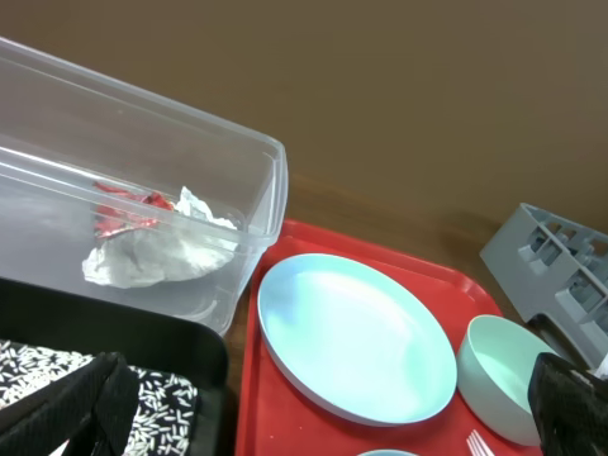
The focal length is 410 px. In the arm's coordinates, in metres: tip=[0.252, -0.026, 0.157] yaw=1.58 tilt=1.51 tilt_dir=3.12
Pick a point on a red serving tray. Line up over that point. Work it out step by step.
Red serving tray: pixel (286, 428)
Spot straight below the gripper: below the image
Gap right in the image ≈ 0.040 m
Gap up in the image ≈ 0.102 m
Image right, in the arm's axes = (cos(yaw), sin(yaw)) = (cos(1.58), sin(1.58)) = (-0.009, 1.000)
Image up, in the arm's axes = (-sin(yaw), cos(yaw)) = (-1.000, -0.009)
Move = gap right * image right + gap up * image up = 0.040 * (-0.009, 1.000) + 0.102 * (-1.000, -0.009) = (-0.102, 0.039) m
Goal = tip + move = (0.252, -0.026) + (-0.102, 0.039) = (0.150, 0.013) m
Length of the move = sqrt((-0.102)^2 + 0.039^2) = 0.109 m
Lined up to begin with (within 0.02 m)? 0.109 >= 0.02, so no
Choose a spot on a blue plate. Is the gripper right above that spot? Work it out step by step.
Blue plate: pixel (356, 341)
Spot straight below the gripper: below the image
Gap right in the image ≈ 0.094 m
Gap up in the image ≈ 0.199 m
Image right, in the arm's axes = (cos(yaw), sin(yaw)) = (cos(1.58), sin(1.58)) = (-0.009, 1.000)
Image up, in the arm's axes = (-sin(yaw), cos(yaw)) = (-1.000, -0.009)
Move = gap right * image right + gap up * image up = 0.094 * (-0.009, 1.000) + 0.199 * (-1.000, -0.009) = (-0.200, 0.092) m
Goal = tip + move = (0.252, -0.026) + (-0.200, 0.092) = (0.052, 0.066) m
Length of the move = sqrt((-0.200)^2 + 0.092^2) = 0.220 m
Lined up (within 0.02 m)? 0.220 >= 0.02, so no
